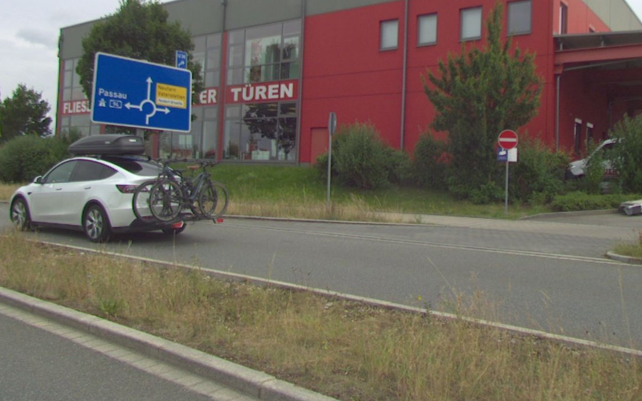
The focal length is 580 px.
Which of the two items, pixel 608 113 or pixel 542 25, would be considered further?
pixel 608 113

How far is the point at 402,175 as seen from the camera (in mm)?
22507

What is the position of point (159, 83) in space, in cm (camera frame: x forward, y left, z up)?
(2089, 581, 412)

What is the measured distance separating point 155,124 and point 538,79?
1361 cm

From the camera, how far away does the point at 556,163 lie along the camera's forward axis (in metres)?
20.1

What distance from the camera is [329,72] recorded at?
30537mm

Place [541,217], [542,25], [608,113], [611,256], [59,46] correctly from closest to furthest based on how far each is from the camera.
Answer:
[611,256] < [541,217] < [542,25] < [608,113] < [59,46]

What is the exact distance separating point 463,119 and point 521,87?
2.35 metres

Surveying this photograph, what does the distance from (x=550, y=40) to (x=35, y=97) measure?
171 ft

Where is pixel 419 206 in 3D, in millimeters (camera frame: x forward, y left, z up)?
(20000, -3429, -193)

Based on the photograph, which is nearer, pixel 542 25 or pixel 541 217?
pixel 541 217

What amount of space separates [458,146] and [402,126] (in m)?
8.31

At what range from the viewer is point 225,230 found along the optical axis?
1017 centimetres

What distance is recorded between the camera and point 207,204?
32.5 feet

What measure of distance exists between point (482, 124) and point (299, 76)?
15.2 meters

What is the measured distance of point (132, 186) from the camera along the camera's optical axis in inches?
411

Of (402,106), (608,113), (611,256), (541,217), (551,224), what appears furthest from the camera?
(608,113)

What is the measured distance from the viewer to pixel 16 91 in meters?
57.0

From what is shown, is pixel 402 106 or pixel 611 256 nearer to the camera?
pixel 611 256

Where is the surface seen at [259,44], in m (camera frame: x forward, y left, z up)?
(34.65, 3.74, 9.22)

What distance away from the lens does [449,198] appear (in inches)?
818

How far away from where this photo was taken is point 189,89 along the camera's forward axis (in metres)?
21.7

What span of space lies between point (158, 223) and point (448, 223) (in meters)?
8.10
